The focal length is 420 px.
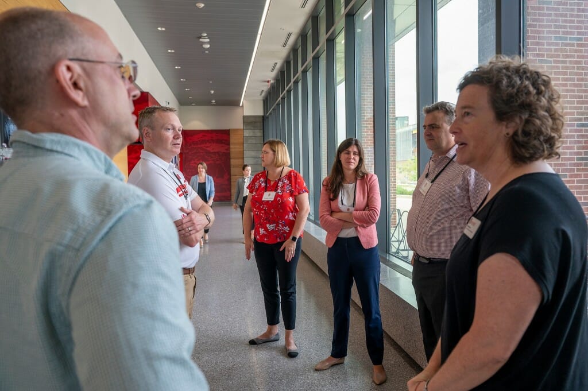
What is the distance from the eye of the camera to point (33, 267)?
0.64 m

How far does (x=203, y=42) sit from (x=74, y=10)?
5389 millimetres

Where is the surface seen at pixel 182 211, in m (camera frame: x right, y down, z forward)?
(-0.64, 0.09, 2.41)

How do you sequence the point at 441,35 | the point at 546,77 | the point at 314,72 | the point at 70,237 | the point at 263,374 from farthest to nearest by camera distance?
the point at 314,72, the point at 441,35, the point at 263,374, the point at 546,77, the point at 70,237

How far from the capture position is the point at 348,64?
20.0 ft

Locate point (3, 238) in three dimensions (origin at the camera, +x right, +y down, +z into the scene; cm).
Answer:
(-47, 7, 68)

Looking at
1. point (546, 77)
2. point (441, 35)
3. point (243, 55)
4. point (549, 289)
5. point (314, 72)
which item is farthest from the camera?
point (243, 55)

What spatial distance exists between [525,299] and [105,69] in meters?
1.02

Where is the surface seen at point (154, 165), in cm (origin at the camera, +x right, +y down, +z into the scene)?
(-81, -17, 243)

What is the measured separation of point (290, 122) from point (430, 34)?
8.40 m

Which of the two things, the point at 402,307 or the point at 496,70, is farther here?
the point at 402,307

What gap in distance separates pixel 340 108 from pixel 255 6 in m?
2.55

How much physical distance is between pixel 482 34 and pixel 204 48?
28.2 ft

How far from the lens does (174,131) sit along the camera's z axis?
2.61 meters

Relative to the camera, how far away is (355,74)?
6.13 metres

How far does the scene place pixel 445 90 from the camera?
3717 mm

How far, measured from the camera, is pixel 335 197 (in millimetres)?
3352

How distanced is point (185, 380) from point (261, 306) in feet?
14.2

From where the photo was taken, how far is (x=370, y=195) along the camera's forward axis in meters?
3.28

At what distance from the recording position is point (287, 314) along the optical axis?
11.8ft

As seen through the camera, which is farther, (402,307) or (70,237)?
(402,307)

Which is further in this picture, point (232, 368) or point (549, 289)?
point (232, 368)

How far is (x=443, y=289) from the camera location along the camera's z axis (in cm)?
222
